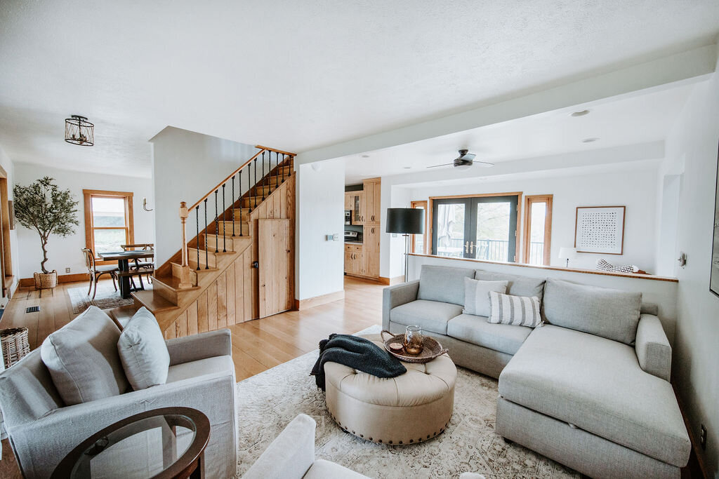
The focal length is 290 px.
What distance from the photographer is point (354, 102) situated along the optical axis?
259 cm

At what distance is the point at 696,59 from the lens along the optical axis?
5.81 feet

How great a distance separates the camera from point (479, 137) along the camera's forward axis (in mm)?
3559

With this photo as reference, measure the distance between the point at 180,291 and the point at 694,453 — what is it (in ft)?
15.0

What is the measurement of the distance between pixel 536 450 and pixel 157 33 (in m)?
3.32

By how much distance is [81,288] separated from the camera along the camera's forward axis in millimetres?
6051

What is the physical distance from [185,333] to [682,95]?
5.42 metres

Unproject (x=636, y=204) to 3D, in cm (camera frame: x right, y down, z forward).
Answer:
(431, -55, 451)

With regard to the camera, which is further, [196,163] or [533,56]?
[196,163]

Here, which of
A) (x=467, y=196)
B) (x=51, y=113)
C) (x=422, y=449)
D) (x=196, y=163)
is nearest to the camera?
(x=422, y=449)

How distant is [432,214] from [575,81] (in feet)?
16.3

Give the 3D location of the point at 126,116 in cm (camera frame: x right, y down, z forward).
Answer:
(-246, -130, 306)

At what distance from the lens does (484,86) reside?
2273 millimetres

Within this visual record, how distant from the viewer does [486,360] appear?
8.57ft

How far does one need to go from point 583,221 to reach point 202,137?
6.56 meters

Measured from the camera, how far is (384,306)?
342cm

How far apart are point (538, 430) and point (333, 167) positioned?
425 cm

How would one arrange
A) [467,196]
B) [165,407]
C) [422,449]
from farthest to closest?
[467,196], [422,449], [165,407]

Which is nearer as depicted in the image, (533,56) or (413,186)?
(533,56)

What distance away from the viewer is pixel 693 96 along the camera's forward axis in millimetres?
2244

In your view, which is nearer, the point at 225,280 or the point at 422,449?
the point at 422,449

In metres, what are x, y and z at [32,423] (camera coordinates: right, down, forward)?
(-1.27, 0.72, 1.13)

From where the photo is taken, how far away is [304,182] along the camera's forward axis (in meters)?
4.60
